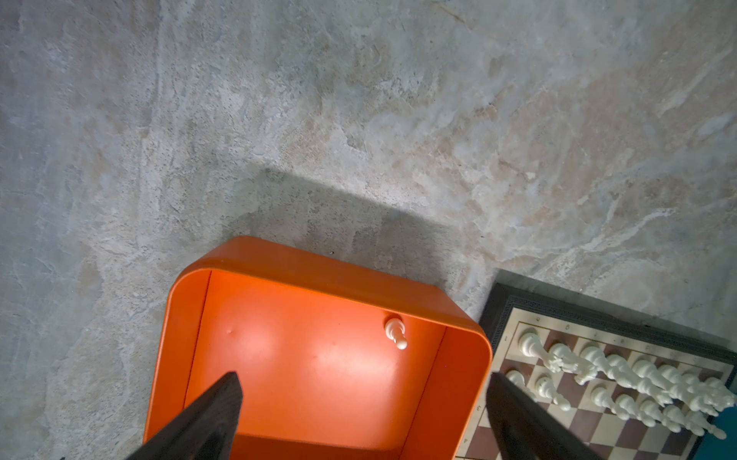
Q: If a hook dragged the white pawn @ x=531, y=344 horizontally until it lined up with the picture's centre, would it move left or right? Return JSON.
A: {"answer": "left"}
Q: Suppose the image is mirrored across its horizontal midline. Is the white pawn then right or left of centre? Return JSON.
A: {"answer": "right"}
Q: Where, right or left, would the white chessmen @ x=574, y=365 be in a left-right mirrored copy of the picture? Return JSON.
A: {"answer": "left"}
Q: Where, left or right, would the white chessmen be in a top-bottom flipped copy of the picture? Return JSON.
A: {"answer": "right"}
